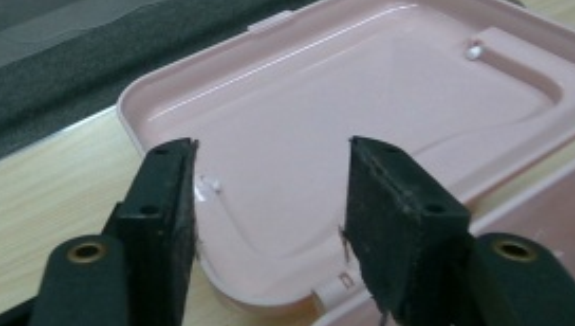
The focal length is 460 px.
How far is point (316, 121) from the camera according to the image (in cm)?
25.5

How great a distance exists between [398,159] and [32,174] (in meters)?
0.32

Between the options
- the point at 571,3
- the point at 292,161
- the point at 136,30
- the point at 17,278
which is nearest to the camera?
the point at 292,161

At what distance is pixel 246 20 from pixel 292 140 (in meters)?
1.27

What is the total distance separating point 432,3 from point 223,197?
0.19 meters

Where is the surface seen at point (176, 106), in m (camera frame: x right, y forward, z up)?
(-0.066, 0.266, 0.033)

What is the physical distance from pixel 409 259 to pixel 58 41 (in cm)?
157.1

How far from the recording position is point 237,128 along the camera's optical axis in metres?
0.25

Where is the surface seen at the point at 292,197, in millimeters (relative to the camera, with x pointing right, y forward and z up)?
(2, 220, -16)

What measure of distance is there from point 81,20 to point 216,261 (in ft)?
4.98

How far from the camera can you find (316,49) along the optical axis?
294 mm

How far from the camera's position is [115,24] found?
1.43 meters

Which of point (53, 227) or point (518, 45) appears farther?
point (53, 227)

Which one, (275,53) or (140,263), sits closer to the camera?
(140,263)

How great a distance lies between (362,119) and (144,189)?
0.19m

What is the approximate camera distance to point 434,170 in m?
0.21

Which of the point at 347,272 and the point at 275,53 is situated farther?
the point at 275,53

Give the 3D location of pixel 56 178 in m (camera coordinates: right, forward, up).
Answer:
(-0.175, 0.330, -0.012)

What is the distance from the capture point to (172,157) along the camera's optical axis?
0.297 ft

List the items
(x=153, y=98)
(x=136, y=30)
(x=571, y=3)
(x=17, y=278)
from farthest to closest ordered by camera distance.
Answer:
(x=136, y=30) → (x=571, y=3) → (x=17, y=278) → (x=153, y=98)

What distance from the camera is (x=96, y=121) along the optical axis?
0.36m

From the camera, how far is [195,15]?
1.44m

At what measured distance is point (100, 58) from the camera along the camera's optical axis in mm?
1336
